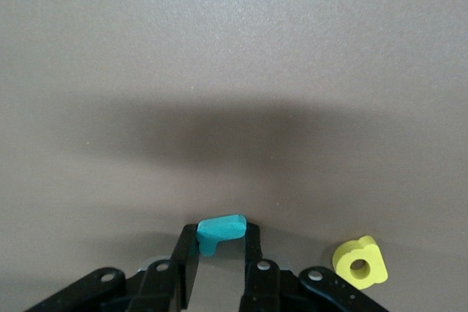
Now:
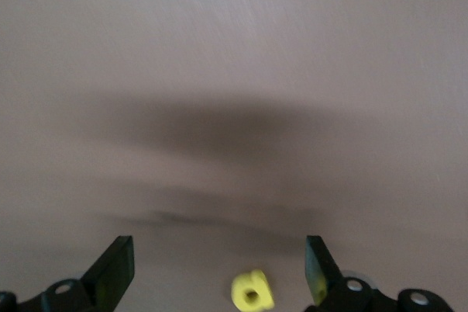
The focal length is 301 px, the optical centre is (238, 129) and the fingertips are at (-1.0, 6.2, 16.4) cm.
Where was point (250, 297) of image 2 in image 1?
[358, 269]
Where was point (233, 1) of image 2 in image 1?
out of view
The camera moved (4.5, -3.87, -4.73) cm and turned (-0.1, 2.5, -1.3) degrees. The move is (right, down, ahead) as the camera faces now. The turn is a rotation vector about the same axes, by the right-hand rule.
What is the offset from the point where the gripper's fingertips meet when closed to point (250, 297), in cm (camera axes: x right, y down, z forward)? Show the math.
Same point in image 1: (358, 269)
Lens distortion: small
With the camera's turn undone = (358, 269) rotated by (0.1, -2.5, 1.3) degrees = (340, 269)
Shift in x = 340 - 250 = 90 px
Pixels from centre = 340 - 238 = 102 px
Depth = (focal length · move right - pixels from centre · move ahead) / shift = (301 · 4.5 - 102 · (-4.73)) / 90 = (1354.5 - (-482.46)) / 90 = 1836.96 / 90 = 20.4 cm
Right of the camera = (x - centre x) · depth / focal length = (250 - 238) · 20.4 / 301 = 0.8 cm
Down from the camera = (y - centre y) · depth / focal length = (297 - 129) · 20.4 / 301 = 11.4 cm
Offset = (right, down, depth) - fingertips = (0.8, 11.4, 20.4) - (-1.0, 6.2, 16.4) = (1.8, 5.2, 4.0) cm
Between the fingers? no
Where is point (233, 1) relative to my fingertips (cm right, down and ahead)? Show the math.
Same point in image 1: out of view, so can't triangulate
Estimated depth ≈ 16.6 cm
Right of the camera = (x - centre x) · depth / focal length = (233 - 238) · 16.6 / 301 = -0.3 cm
Down from the camera = (y - centre y) · depth / focal length = (1 - 129) · 16.6 / 301 = -7.1 cm
Offset = (right, down, depth) - fingertips = (-0.3, -7.1, 16.6) - (-1.0, 6.2, 16.4) = (0.7, -13.3, 0.2) cm
Between the fingers? no
